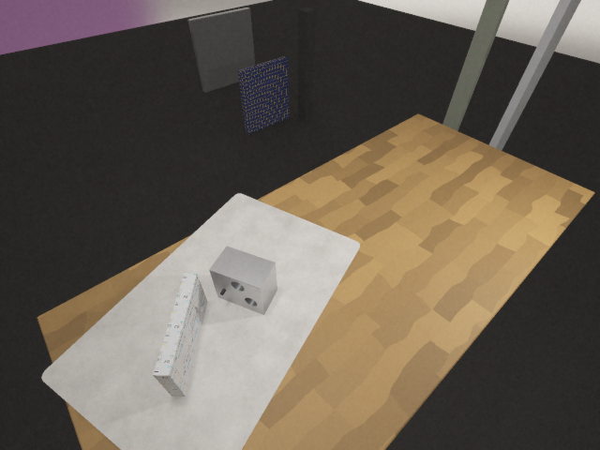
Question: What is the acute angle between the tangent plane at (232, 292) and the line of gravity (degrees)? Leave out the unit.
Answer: 1

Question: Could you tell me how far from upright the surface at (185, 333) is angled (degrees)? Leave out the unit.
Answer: 2

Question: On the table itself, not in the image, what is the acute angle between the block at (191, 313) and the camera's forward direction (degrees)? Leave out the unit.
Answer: 0

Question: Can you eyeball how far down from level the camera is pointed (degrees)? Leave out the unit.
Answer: 46

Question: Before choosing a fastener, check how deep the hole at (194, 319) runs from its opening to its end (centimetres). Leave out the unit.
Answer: 0.4

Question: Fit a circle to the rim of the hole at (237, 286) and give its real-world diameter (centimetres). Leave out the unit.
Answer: 2.6

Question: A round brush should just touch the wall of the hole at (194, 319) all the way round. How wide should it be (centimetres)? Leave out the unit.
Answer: 4.1

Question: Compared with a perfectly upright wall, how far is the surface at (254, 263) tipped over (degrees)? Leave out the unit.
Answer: 90

